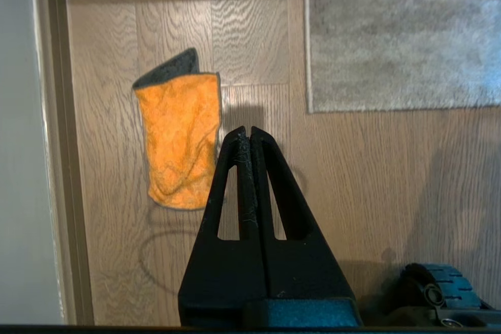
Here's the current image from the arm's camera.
Q: How long is it, the mustard-orange suede-like cloth?
1: 22.3 cm
2: 42.1 cm
A: 1
Q: How far should the jaws open to grab the mustard-orange suede-like cloth?
1: 11.7 cm
2: 5.5 cm
A: 1
Q: depth of the mustard-orange suede-like cloth
1: 54.9 cm
2: 76.9 cm
A: 1
